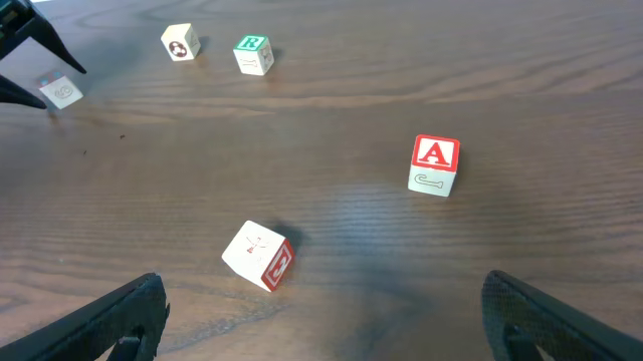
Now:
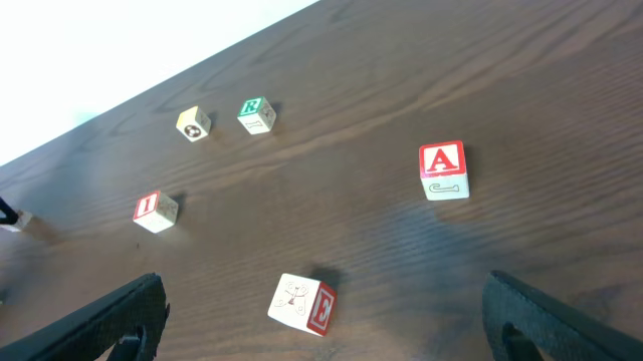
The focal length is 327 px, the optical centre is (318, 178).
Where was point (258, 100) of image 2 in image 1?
[261, 39]
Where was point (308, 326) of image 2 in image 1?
[262, 278]
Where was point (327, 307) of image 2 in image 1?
[283, 264]
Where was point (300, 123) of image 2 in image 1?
[298, 77]
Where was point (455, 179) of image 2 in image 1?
[443, 176]
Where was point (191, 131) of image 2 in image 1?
[176, 49]
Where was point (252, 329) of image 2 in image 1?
[197, 268]
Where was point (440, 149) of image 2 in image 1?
[437, 143]
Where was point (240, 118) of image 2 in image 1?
[236, 52]
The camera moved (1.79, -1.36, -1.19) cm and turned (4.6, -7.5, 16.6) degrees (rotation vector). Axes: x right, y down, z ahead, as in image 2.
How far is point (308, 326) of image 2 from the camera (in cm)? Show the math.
Match in image 1: (262, 278)
Lens distortion: small
With the camera's turn undone = (262, 278) rotated by (-4.6, 7.5, -16.6) degrees = (339, 312)
Disparity in x = 339 - 308 = 31 px
Pixels from centre = 339 - 318 = 21 px
Depth = (focal length * move right - pixels from centre * move ahead) / disparity = (327 * 1.79 - 21 * (-1.19)) / 31 = (585.33 - (-24.99)) / 31 = 610.32 / 31 = 19.7 cm
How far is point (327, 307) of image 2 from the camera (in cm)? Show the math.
Match in image 1: (283, 264)
Lens distortion: small
With the camera's turn undone = (283, 264) rotated by (-4.6, 7.5, -16.6) degrees = (356, 293)
Disparity in x = 356 - 327 = 29 px
Pixels from centre = 356 - 318 = 38 px
Depth = (focal length * move right - pixels from centre * move ahead) / disparity = (327 * 1.79 - 38 * (-1.19)) / 29 = (585.33 - (-45.22)) / 29 = 630.55 / 29 = 21.7 cm
